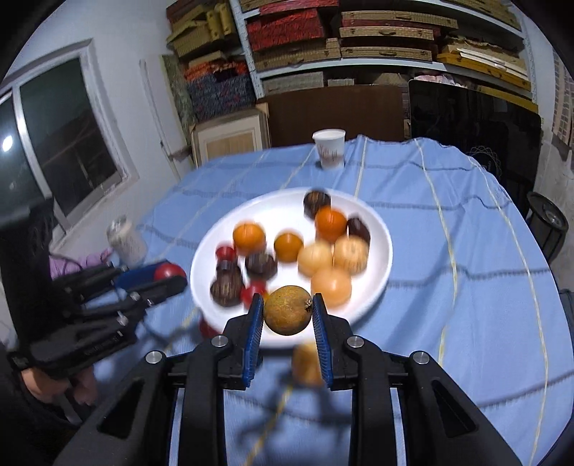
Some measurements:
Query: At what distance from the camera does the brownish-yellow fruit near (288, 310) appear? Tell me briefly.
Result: Somewhere near 4.2 inches.
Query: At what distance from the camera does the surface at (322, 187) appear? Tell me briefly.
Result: Somewhere near 17.1 inches.
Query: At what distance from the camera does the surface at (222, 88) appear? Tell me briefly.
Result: Somewhere near 49.3 inches.
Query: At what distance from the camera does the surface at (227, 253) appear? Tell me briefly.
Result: Somewhere near 11.3 inches.
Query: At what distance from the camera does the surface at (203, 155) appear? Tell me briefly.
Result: Somewhere near 58.2 inches.
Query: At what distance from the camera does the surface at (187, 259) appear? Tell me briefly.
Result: Somewhere near 13.7 inches.
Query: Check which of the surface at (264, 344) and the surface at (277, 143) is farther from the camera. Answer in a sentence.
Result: The surface at (277, 143) sits farther back.
